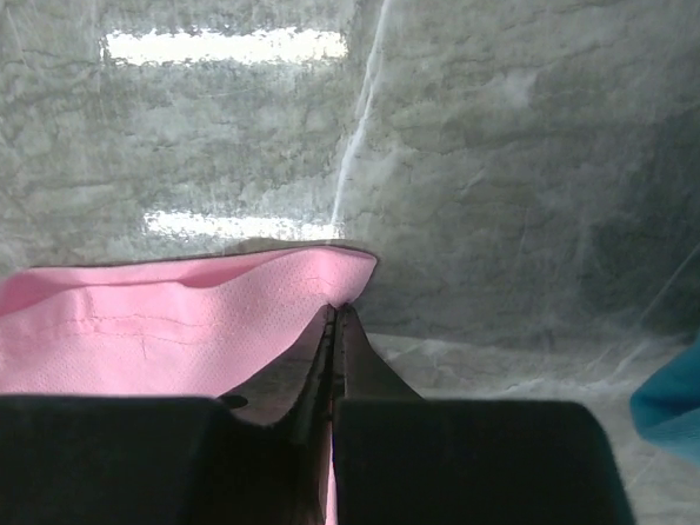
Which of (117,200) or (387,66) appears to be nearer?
(387,66)

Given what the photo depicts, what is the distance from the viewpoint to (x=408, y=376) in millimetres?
157

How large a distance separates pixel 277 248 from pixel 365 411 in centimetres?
11.5

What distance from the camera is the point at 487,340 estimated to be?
144 mm

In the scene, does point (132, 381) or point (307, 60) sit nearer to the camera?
point (307, 60)

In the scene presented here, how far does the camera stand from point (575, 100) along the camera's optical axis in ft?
0.357

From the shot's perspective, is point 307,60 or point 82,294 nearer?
point 307,60

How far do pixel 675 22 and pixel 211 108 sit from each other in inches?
4.47

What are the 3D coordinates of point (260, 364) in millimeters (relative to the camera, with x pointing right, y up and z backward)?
(-31, -36, -162)

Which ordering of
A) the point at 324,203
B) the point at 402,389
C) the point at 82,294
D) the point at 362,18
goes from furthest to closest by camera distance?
1. the point at 82,294
2. the point at 324,203
3. the point at 362,18
4. the point at 402,389

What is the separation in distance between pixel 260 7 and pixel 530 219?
0.088m

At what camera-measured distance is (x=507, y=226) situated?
12.6 centimetres

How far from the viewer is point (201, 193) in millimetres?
141

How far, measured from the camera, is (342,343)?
0.108 m

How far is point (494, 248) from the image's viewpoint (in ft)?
0.427

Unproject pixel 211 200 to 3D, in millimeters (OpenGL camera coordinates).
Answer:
(-42, 19, -141)

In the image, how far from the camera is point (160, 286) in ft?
0.515

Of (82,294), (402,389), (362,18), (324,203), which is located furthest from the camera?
(82,294)

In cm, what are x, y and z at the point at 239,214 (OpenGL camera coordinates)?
(-3.4, 1.5, -14.2)

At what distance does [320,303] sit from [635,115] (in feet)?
0.325

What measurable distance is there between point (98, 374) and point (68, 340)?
17mm

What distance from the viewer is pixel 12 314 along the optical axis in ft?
0.563
